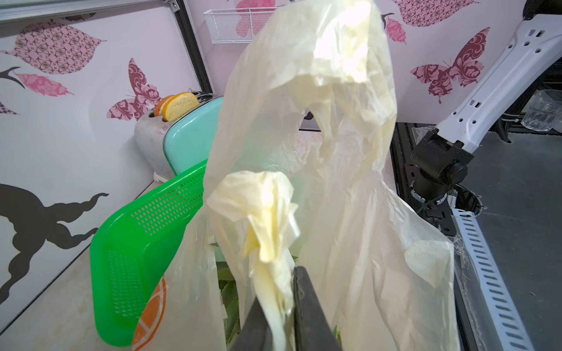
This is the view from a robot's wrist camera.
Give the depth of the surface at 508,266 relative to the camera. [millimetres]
Its depth is about 348 mm.
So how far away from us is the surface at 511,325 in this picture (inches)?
It's about 11.5 in away.
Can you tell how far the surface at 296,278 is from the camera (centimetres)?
Approximately 7.8 cm.
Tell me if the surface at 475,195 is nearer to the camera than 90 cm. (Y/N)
Y.
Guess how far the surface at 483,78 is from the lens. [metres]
Roughly 0.325 m.
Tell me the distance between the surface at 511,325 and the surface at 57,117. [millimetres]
The distance is about 911 mm.
